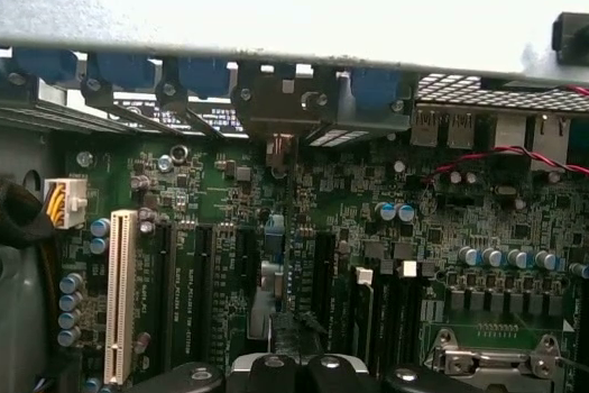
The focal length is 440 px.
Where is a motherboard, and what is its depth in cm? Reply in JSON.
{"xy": [383, 255], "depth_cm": 22.6}
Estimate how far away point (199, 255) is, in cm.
22.5
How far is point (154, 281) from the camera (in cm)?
22.8
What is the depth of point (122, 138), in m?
0.23
